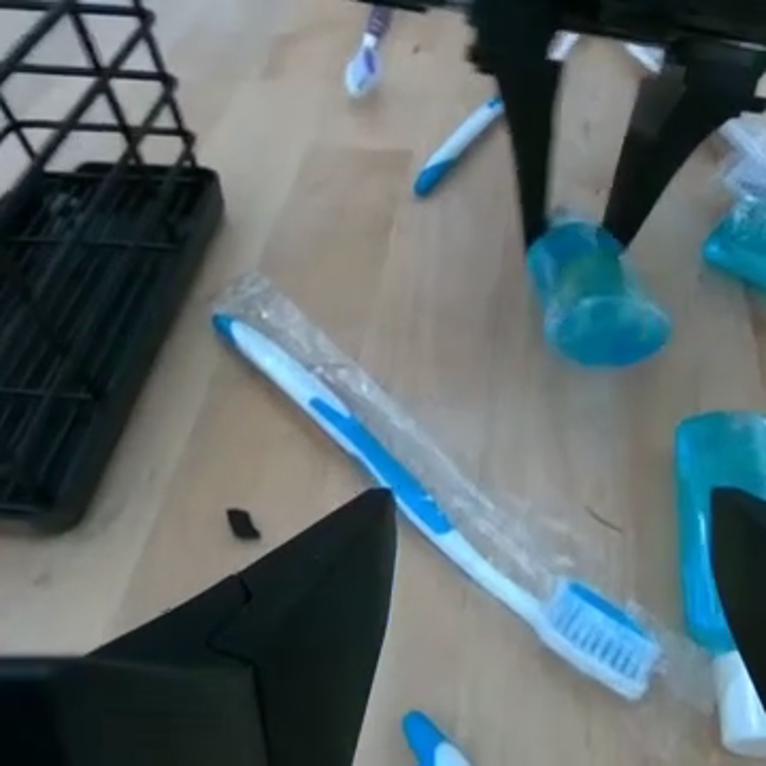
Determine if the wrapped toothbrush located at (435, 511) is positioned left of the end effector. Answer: yes
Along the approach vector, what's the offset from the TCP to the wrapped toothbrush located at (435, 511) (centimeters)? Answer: 7.7
